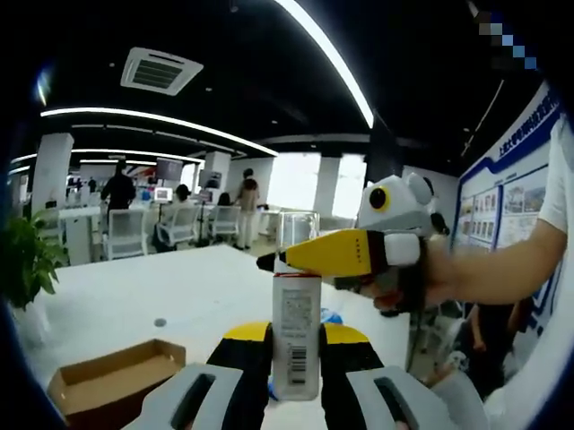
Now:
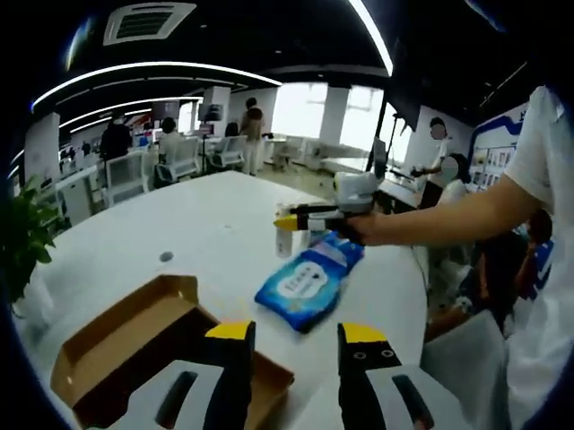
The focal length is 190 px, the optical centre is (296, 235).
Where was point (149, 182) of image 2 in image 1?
[148, 240]
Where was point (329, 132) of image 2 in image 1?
[322, 203]
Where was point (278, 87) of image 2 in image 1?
[274, 157]
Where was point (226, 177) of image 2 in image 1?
[220, 251]
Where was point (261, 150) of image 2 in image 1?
[256, 221]
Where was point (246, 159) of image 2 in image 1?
[241, 230]
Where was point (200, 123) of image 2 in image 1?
[200, 188]
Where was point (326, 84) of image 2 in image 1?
[319, 154]
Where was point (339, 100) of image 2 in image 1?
[331, 170]
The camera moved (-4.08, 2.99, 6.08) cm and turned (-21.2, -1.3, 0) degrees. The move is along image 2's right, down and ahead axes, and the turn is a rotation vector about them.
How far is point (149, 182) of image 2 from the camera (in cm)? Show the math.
Match in image 1: (148, 240)
Lens distortion: too large to triangulate
Depth by eye ~ 211.3 cm
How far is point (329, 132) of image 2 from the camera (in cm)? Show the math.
Match in image 1: (322, 203)
Lens distortion: too large to triangulate
Depth by eye ~ 427.2 cm
